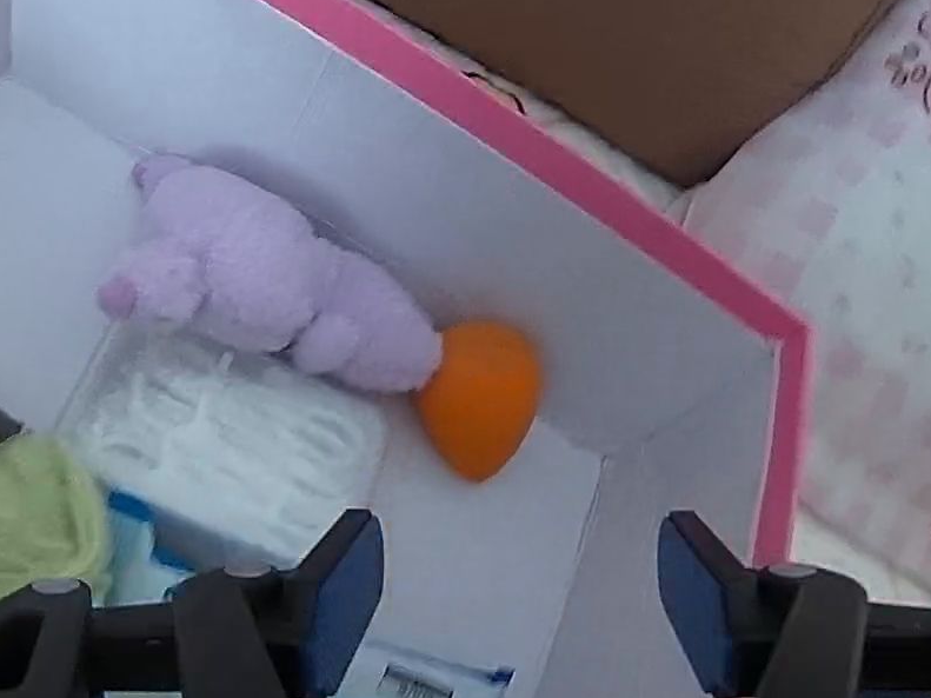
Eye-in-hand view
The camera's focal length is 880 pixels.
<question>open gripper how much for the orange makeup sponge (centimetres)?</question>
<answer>3.6</answer>
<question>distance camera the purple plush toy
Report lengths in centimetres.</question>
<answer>23.0</answer>
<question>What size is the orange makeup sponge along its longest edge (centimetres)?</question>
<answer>5.0</answer>
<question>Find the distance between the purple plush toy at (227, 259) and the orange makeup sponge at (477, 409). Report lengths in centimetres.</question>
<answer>9.4</answer>
